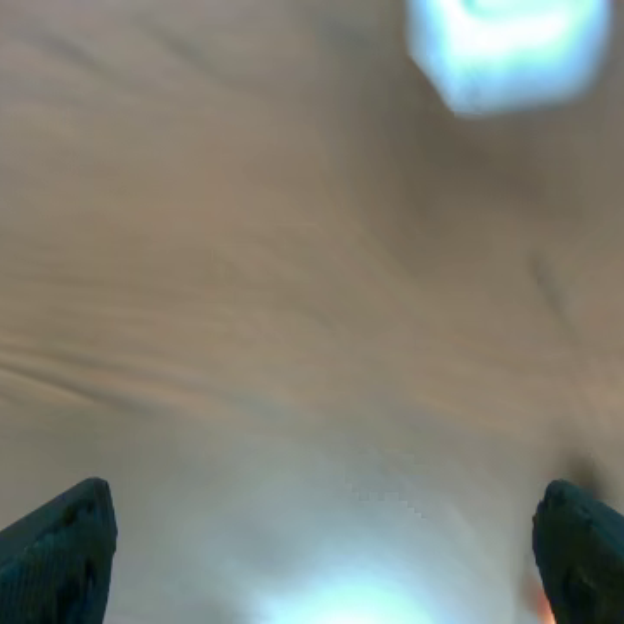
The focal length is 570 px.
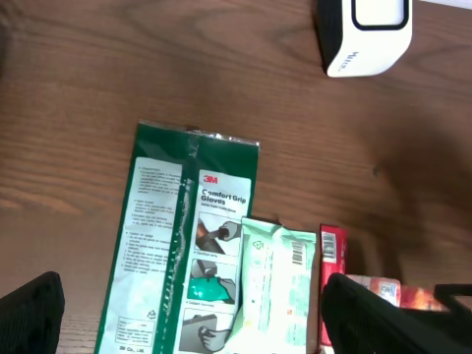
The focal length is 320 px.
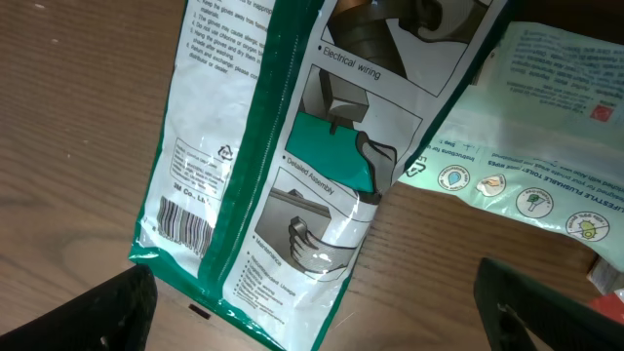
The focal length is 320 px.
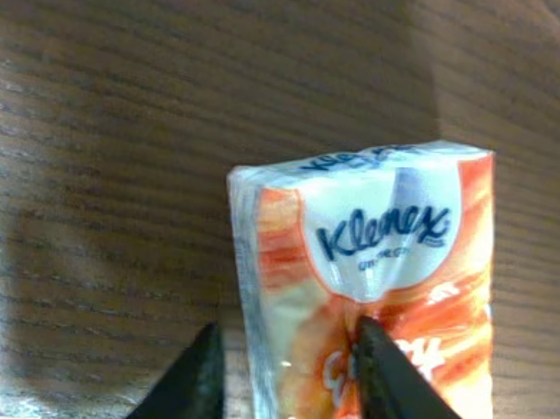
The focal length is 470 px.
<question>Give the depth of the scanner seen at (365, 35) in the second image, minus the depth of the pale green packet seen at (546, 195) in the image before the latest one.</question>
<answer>8.9 inches</answer>
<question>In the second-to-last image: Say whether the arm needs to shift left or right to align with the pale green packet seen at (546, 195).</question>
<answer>right</answer>
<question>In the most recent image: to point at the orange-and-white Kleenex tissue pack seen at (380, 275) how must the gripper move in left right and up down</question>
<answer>0.8 inches to the right, then 0.8 inches up</answer>
